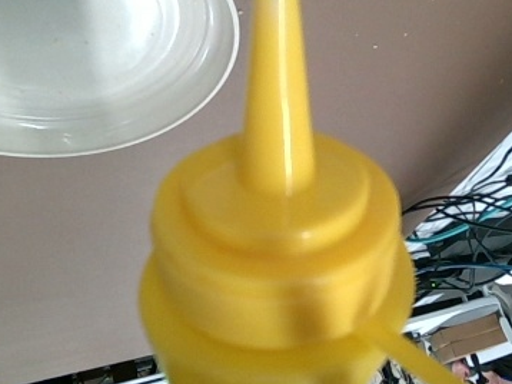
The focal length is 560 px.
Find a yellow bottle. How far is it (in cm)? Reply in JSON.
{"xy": [282, 254], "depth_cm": 8.1}
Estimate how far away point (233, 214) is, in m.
0.083
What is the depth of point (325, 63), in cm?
42.3
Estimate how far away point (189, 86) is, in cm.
36.9
